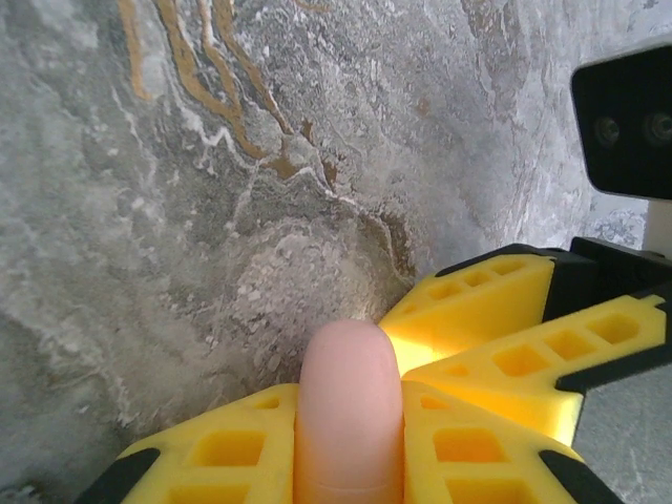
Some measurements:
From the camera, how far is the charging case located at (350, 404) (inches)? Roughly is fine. 3 in.
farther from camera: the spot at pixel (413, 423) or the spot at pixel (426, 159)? The spot at pixel (426, 159).
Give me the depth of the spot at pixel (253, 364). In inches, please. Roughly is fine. 4 in.
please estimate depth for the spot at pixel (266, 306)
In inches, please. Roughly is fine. 4 in.
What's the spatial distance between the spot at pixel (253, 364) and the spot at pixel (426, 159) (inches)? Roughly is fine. 4 in.
